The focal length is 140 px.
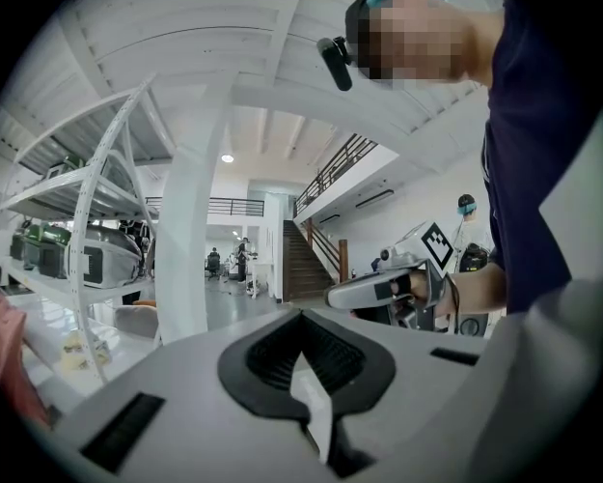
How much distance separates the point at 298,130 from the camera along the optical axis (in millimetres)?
4484

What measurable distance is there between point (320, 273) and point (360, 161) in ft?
9.43

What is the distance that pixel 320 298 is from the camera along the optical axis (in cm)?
296.8

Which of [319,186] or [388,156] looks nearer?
[388,156]

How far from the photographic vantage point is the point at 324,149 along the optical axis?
16.934 feet

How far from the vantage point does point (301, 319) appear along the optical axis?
0.10m

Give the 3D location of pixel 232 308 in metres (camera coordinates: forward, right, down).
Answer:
(2.419, -1.295, 1.251)

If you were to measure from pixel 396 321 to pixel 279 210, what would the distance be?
9.699 ft

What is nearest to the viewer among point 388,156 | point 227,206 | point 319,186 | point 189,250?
point 189,250

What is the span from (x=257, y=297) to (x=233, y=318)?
99.3 cm

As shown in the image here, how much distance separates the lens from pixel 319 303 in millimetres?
2679

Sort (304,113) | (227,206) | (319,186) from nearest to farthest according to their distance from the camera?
(304,113) → (319,186) → (227,206)

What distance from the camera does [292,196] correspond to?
6.81m

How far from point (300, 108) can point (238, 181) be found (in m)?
5.87

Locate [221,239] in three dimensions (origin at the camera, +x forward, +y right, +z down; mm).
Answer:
(5715, -3395, -103)

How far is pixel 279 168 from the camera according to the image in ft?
20.38

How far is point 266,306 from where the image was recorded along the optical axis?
8.396 ft

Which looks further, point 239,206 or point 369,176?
point 239,206

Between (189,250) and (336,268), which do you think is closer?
(189,250)

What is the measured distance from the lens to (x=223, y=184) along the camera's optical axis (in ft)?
19.43

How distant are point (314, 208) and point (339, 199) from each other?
1.27m

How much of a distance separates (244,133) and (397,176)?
5.32 metres

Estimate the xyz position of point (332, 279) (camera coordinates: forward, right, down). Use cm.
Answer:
(368.6, 80.8, 100.1)
